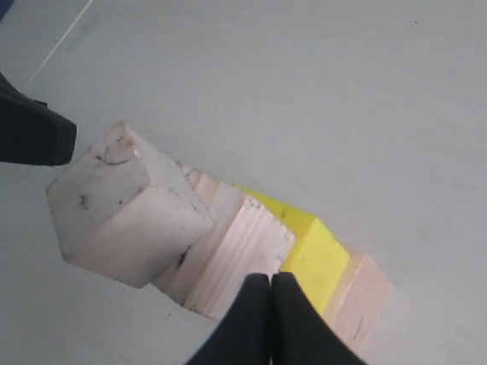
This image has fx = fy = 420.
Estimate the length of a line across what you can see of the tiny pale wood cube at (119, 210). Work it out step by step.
Physical span ≈ 5.3 cm
Edges: (75, 161), (168, 265)
Span in pixels = √((168 − 75)² + (265 − 161)²) = 140 px
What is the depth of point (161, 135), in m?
0.511
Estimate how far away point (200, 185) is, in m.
0.182
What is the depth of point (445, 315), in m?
0.289
